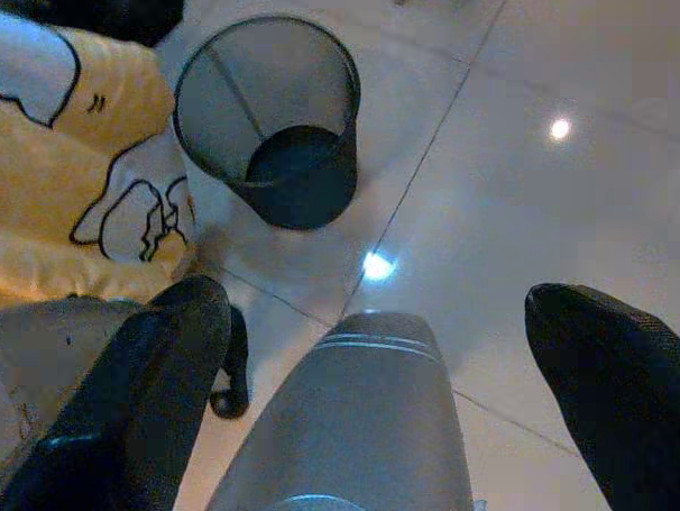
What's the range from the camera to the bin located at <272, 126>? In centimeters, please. 74.0 centimeters
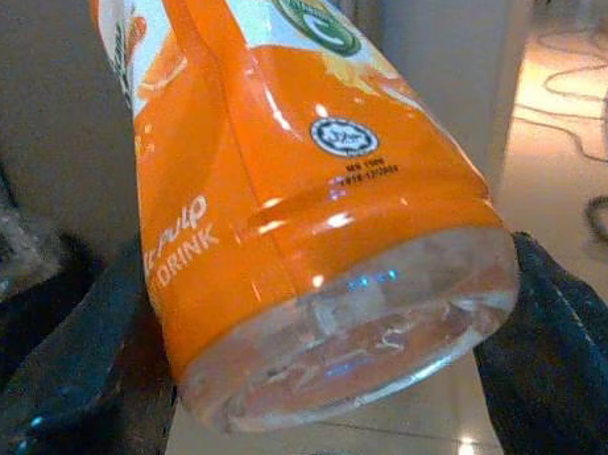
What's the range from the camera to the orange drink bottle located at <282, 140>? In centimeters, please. 6.3 centimeters
